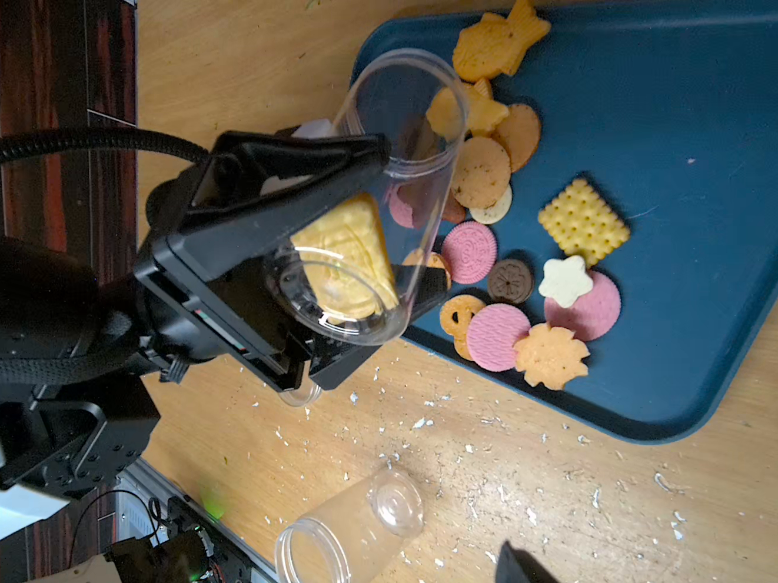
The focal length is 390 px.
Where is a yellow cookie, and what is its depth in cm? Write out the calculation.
Position in the image: (577, 219)
Edges: (557, 196), (609, 253)
Apparent size = √((609 - 557)² + (253 - 196)²) = 77 px
Actual size ≈ 4.6 cm
Distance from the camera = focal length · actual size / apparent size = 390 · 4.6 / 77 = 23.3 cm
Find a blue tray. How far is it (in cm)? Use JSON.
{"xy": [750, 86], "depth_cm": 20.0}
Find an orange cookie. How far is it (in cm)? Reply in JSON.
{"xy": [482, 170], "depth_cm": 27.5}
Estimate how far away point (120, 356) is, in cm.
19.5
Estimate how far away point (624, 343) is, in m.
0.24
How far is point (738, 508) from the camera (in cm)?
21.8
